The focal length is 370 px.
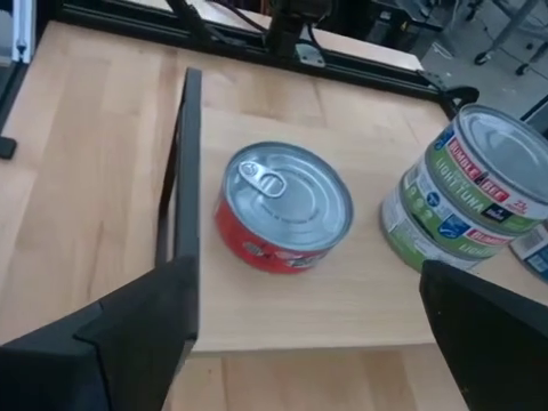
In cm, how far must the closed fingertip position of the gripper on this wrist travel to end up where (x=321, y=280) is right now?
13.3

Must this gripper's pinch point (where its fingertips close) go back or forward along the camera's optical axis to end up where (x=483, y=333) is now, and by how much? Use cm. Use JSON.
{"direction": "back", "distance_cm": 3.1}

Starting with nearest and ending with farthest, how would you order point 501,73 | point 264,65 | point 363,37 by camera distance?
point 264,65 → point 363,37 → point 501,73

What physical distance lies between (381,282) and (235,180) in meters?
0.121

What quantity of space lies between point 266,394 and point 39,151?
13.62 inches

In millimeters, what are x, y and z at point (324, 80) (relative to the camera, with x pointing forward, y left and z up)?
(685, -95, 232)

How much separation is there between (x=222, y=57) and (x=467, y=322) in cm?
62.2

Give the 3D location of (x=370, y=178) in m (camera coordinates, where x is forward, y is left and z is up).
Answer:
(0.312, -0.082, 0.023)

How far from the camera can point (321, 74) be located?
0.684m

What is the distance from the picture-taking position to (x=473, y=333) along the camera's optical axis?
82mm

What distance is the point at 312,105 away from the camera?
2.042 ft

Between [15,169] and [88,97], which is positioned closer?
[15,169]

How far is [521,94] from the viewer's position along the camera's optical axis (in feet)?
11.029

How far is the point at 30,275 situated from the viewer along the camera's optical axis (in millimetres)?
324

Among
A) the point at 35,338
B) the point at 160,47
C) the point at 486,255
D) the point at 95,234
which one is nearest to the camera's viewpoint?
the point at 35,338

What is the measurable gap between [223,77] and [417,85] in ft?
1.372

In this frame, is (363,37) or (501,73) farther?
(501,73)

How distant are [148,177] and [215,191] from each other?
20.5 centimetres

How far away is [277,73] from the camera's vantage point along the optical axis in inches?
25.61

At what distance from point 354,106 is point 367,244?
0.452 metres

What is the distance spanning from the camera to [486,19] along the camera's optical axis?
12.808 ft

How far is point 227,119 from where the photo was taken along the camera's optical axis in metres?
0.299

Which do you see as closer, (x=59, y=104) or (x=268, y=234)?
(x=268, y=234)

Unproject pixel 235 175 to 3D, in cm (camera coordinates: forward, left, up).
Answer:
(22.8, 2.3, 1.9)

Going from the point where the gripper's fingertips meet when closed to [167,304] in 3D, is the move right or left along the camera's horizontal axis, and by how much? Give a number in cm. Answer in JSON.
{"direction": "left", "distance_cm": 3.6}

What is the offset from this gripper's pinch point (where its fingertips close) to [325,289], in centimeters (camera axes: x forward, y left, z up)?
(12.6, -2.1, -3.4)

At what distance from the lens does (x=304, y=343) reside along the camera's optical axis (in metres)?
0.209
